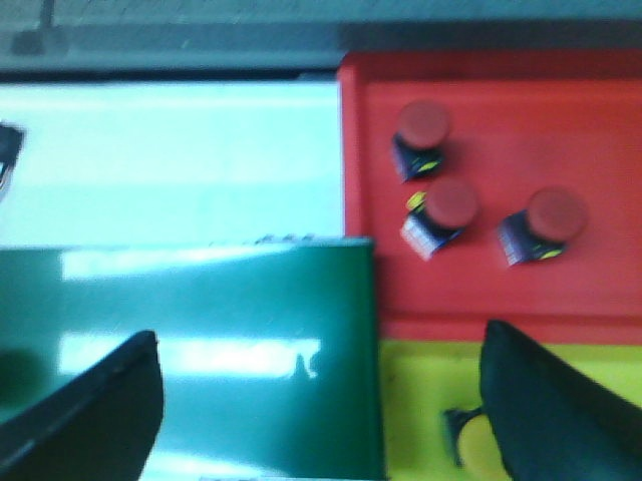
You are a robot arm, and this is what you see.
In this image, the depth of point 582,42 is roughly 0.388 meters.
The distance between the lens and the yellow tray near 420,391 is 0.365 meters.
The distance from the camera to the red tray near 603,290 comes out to 0.379 meters.
